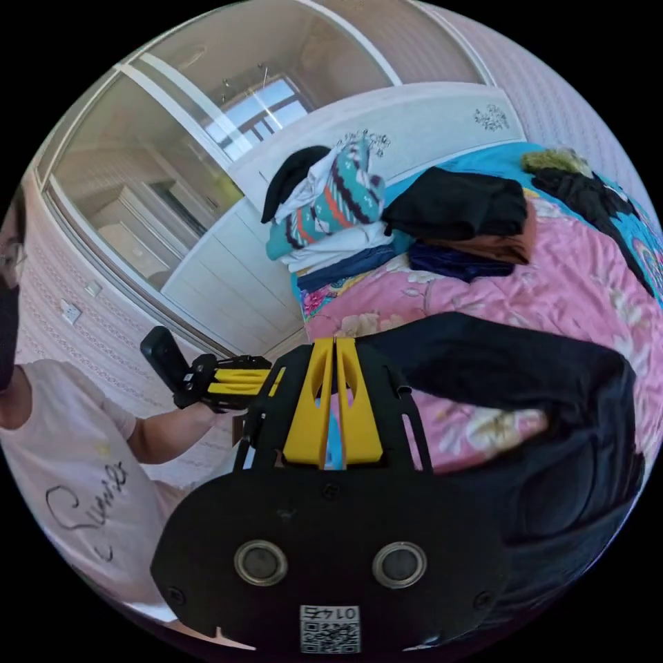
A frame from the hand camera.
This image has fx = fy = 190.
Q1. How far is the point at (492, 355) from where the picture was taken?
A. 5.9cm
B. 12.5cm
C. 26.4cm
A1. C.

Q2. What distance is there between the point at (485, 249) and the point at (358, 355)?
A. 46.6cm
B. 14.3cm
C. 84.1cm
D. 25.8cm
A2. A.

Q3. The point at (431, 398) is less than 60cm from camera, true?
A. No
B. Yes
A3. B.

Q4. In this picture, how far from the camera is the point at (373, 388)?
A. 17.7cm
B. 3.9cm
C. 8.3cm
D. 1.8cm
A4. C.

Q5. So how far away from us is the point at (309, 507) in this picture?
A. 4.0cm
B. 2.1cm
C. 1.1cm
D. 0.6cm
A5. A.

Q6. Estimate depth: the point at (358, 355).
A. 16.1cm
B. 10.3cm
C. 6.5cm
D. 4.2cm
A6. B.

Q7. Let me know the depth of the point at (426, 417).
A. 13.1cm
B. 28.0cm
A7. B.

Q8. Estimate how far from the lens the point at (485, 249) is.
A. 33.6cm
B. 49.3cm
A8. A.

